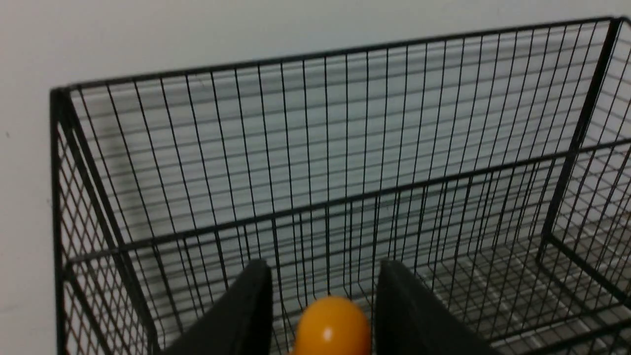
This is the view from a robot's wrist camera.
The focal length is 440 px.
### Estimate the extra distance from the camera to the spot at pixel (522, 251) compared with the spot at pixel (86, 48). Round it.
About 8 inches

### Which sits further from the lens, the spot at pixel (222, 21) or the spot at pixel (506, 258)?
The spot at pixel (506, 258)

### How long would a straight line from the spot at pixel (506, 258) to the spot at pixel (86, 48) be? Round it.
About 17 inches

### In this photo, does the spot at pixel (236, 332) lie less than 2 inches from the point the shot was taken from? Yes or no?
No

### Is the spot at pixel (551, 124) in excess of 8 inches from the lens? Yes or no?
Yes

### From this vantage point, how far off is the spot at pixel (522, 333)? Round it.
About 15 inches

